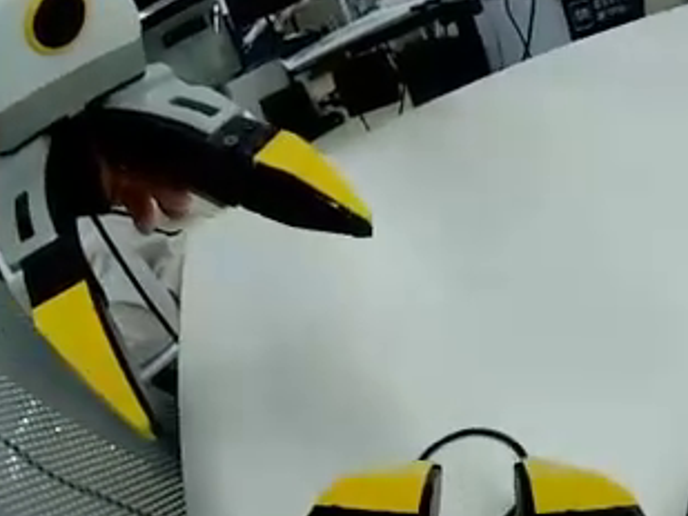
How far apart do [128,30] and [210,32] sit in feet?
15.71

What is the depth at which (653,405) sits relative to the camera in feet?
0.42

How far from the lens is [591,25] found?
162.5 cm

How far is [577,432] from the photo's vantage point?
13.8 centimetres

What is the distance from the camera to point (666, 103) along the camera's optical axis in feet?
0.99

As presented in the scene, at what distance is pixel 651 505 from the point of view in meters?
0.10

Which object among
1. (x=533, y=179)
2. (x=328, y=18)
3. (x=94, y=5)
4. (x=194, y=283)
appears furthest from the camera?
(x=328, y=18)

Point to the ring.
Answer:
(473, 479)

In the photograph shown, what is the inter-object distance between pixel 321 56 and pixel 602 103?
0.38 m

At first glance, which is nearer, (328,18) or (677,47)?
(677,47)

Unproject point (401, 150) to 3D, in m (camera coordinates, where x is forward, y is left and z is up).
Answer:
(0.442, -0.054, 0.103)

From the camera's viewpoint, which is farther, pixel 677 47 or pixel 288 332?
pixel 677 47

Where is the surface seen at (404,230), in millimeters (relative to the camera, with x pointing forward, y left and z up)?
(310, -40, 18)

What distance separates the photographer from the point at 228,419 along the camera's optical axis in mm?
229

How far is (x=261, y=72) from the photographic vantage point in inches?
128.95

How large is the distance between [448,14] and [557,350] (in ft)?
2.05

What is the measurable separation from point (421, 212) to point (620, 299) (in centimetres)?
16.5

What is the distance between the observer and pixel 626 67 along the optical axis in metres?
0.40
